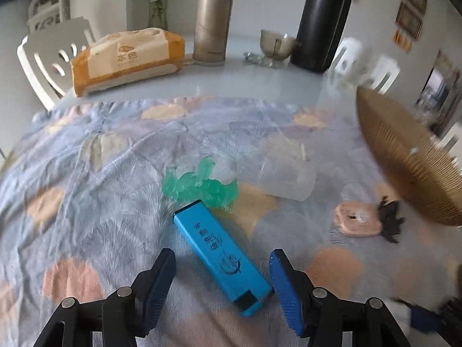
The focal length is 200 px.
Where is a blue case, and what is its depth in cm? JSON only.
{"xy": [238, 277], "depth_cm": 11.0}
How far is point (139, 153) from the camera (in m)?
0.17
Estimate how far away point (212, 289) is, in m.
0.12
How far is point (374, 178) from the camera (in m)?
0.20
